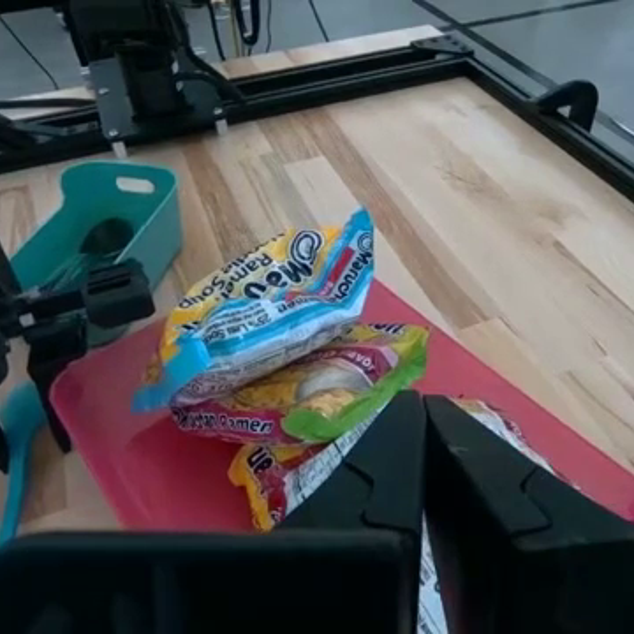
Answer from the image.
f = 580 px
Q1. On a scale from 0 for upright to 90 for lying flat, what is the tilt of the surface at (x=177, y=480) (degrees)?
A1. Approximately 89 deg

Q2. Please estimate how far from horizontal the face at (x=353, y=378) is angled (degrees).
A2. Approximately 11 deg

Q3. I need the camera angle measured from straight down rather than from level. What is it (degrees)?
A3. Approximately 45 deg

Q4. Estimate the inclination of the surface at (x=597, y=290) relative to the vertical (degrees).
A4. Approximately 90 deg

